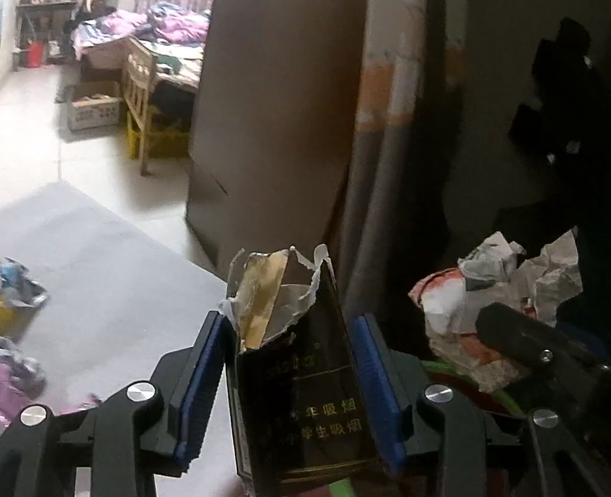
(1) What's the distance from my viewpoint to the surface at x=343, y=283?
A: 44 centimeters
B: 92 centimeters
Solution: A
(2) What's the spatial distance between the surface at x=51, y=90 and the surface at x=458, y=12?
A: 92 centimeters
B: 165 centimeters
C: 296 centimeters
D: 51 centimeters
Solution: C
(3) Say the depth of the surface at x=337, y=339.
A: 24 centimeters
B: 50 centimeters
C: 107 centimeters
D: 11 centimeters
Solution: D
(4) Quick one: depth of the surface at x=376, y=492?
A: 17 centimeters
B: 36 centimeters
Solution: B
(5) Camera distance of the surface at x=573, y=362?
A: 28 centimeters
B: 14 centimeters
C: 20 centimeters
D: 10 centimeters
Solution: D
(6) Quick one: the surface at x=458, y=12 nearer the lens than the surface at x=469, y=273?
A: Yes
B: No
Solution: B
